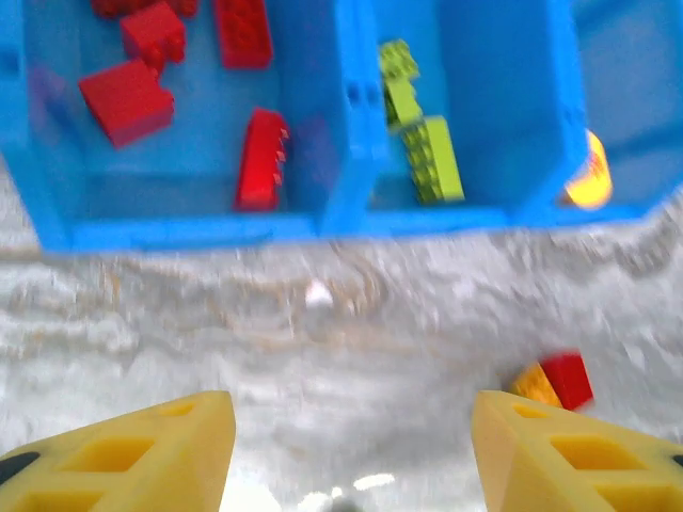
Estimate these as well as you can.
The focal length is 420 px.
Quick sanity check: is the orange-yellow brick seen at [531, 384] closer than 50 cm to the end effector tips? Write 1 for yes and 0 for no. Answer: 1
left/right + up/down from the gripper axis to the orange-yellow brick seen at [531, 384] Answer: right 15.6 cm, then down 18.3 cm
